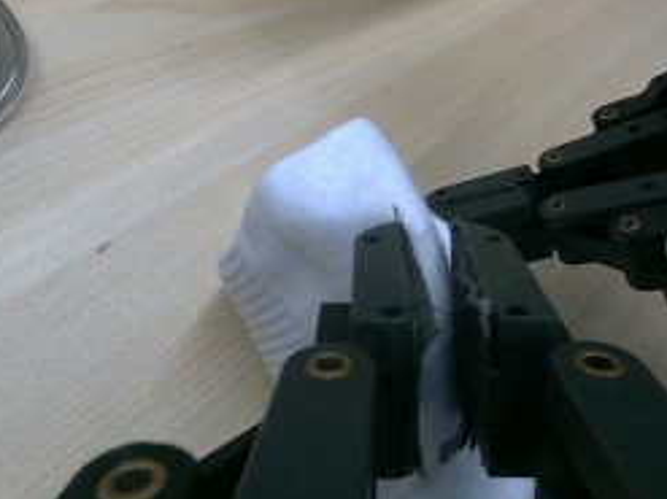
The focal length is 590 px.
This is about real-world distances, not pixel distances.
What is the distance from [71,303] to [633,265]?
5.63 inches

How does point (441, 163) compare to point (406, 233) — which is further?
point (441, 163)

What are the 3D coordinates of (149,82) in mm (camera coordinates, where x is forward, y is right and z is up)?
(191, -58, 54)

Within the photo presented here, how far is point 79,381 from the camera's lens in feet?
0.497

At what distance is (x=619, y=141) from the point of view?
15.8cm

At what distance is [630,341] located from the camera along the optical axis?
0.226 m

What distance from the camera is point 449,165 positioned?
22.5cm

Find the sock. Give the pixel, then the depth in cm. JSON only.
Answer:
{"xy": [330, 222], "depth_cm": 10.0}

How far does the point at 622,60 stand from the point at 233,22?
214 millimetres

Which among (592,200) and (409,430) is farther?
(592,200)

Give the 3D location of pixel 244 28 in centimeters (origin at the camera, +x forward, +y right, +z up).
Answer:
(21.3, -3.2, 8.1)

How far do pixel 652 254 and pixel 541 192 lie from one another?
0.139 feet

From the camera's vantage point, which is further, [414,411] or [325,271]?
[325,271]

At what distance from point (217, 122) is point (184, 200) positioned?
3.1 cm

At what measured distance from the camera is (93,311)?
0.159 metres

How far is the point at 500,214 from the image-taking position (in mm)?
165

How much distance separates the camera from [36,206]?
0.163 metres

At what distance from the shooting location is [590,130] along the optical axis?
10.52 inches
